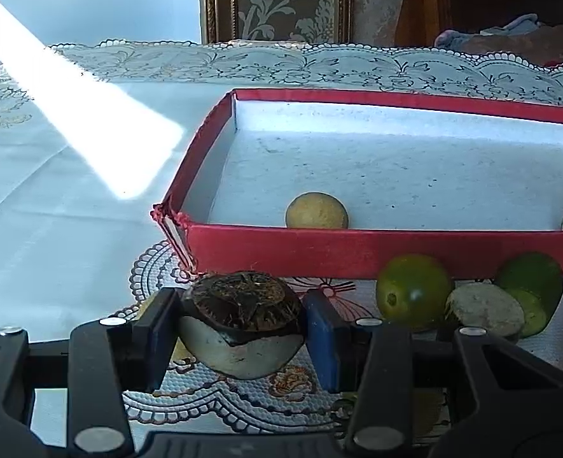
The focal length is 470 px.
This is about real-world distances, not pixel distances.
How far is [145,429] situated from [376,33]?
4.142 feet

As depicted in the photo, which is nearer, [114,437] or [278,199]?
[114,437]

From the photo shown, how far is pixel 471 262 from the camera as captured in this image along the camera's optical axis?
21.0cm

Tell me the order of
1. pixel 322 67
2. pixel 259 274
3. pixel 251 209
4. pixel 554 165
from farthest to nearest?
pixel 322 67, pixel 554 165, pixel 251 209, pixel 259 274

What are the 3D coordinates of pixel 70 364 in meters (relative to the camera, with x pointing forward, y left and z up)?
(0.081, 0.039, -0.026)

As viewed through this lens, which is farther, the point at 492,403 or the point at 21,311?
the point at 21,311

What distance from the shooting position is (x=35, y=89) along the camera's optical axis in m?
0.485

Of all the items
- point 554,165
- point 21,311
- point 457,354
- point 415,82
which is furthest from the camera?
point 415,82

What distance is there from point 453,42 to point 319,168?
1.017 m

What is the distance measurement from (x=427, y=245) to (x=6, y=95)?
0.483 meters

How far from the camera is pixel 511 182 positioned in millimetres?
310

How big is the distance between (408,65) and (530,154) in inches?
10.62

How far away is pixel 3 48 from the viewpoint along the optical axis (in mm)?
709

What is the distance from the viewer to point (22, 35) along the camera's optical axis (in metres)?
0.720

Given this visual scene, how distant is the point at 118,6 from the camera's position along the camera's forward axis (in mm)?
788

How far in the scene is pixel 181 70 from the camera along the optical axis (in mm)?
539

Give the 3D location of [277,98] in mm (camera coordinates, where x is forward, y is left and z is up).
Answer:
(362, 3, 101)

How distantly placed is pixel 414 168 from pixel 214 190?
0.141 metres

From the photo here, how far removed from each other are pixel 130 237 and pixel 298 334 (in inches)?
5.73

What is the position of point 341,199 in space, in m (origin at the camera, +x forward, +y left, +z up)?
(0.291, -0.037, 0.018)

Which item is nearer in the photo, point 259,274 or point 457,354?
point 457,354

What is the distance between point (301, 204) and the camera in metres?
0.233

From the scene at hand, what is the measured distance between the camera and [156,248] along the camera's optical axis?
0.242m
